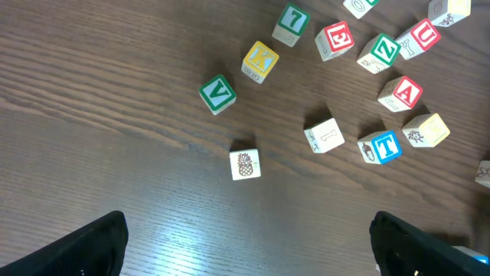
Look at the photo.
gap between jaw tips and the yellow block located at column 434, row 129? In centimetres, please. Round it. 30cm.
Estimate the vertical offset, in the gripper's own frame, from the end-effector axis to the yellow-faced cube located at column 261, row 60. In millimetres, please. Up: 29mm.
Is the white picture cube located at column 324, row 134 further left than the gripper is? No.
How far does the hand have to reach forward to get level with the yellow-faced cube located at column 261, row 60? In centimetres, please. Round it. 21cm.
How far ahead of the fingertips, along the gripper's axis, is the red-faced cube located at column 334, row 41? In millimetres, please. 229mm.
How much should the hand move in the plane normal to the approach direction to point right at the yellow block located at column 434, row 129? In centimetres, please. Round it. Right: 22cm / down: 5cm.
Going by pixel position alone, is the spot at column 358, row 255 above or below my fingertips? Below.
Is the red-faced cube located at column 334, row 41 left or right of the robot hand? Right.
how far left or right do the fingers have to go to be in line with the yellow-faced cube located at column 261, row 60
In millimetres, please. Right: 16mm.
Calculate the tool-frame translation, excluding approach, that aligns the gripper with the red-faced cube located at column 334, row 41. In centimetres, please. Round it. Right: 10cm / up: 5cm.
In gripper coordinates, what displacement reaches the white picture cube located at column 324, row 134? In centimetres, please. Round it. Right: 9cm / down: 4cm / forward: 18cm.
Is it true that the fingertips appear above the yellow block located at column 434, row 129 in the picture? No.
